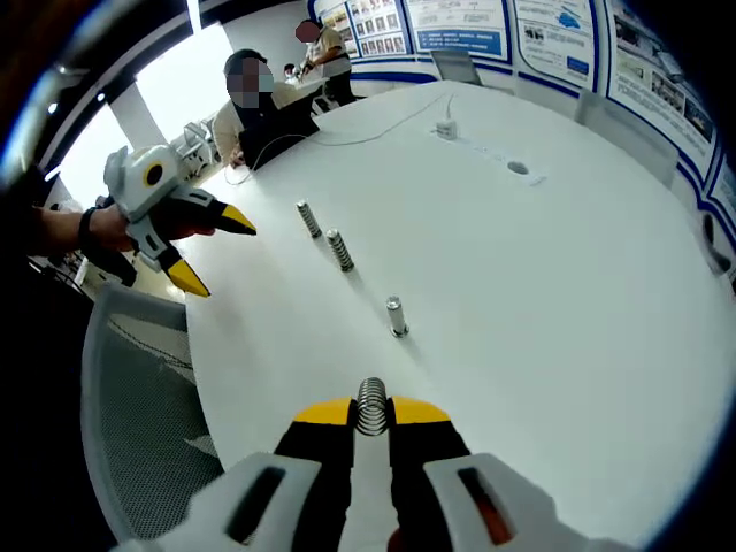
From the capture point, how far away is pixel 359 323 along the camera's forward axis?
0.778 feet

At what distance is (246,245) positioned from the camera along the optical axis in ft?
1.137

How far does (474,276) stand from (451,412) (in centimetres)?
13.8

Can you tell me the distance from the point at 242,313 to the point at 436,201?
29.7 centimetres

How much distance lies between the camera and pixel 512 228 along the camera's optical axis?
263 mm

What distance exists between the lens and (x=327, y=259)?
29.2 centimetres

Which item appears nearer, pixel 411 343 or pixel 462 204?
pixel 411 343

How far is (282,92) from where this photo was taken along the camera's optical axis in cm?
70.4

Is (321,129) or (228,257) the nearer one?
(228,257)

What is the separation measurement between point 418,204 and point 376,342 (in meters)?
0.197

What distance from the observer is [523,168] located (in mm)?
327

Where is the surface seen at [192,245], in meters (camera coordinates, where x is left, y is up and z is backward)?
(0.377, 0.083, -0.399)

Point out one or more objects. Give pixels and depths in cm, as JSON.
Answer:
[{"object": "small spring", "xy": [370, 407], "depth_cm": 10.8}]

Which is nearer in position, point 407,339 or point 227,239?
point 407,339

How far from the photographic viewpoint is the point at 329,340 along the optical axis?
23.3cm

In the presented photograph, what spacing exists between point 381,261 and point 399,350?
0.345ft

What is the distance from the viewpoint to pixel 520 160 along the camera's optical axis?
1.122ft

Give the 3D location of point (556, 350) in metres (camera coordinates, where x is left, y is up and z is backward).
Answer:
(-0.176, -0.062, -0.177)
